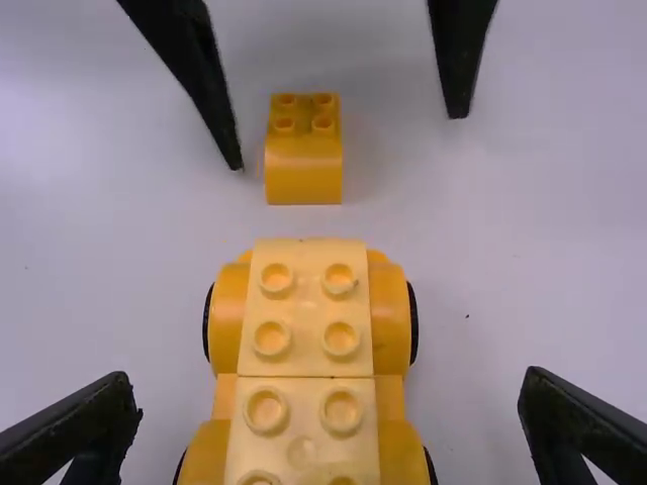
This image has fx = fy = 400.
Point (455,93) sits 160 mm from the camera.
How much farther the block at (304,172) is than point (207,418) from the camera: 39 mm.
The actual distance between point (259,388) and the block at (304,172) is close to 96 mm.
